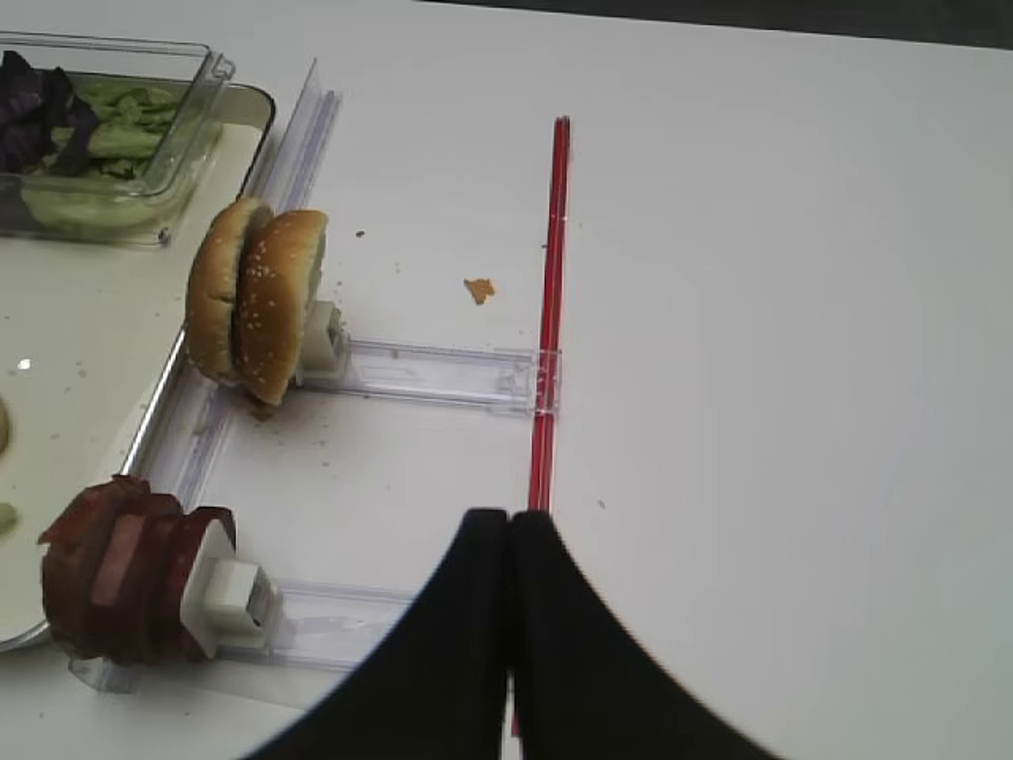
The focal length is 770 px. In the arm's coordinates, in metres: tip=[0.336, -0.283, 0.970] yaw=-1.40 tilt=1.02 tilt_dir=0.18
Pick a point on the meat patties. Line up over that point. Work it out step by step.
Meat patties: pixel (117, 570)
Going straight down, the gripper lands: below the image
Error right in the image: about -0.140 m
Error up in the image: about 0.060 m
Image right, in the arm's axes = (cos(yaw), sin(yaw)) = (cos(-1.40), sin(-1.40)) = (0.170, -0.985)
Image up, in the arm's axes = (-sin(yaw), cos(yaw)) = (0.985, 0.170)
Move = error right * image right + error up * image up = -0.140 * (0.170, -0.985) + 0.060 * (0.985, 0.170) = (0.035, 0.148) m
New position = tip + move = (0.336, -0.283) + (0.035, 0.148) = (0.371, -0.135) m
Length of the move = sqrt(0.035^2 + 0.148^2) = 0.152 m
Already lined up (within 0.02 m)? 0.152 >= 0.02, so no
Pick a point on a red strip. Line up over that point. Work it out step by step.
Red strip: pixel (546, 317)
Going straight down, the gripper lands: below the image
Error right in the image: about 0.021 m
Error up in the image: about 0.234 m
Image right, in the arm's axes = (cos(yaw), sin(yaw)) = (cos(-1.40), sin(-1.40)) = (0.170, -0.985)
Image up, in the arm's axes = (-sin(yaw), cos(yaw)) = (0.985, 0.170)
Move = error right * image right + error up * image up = 0.021 * (0.170, -0.985) + 0.234 * (0.985, 0.170) = (0.234, 0.019) m
New position = tip + move = (0.336, -0.283) + (0.234, 0.019) = (0.570, -0.264) m
Length of the move = sqrt(0.234^2 + 0.019^2) = 0.235 m
Already lined up (within 0.02 m)? 0.235 >= 0.02, so no
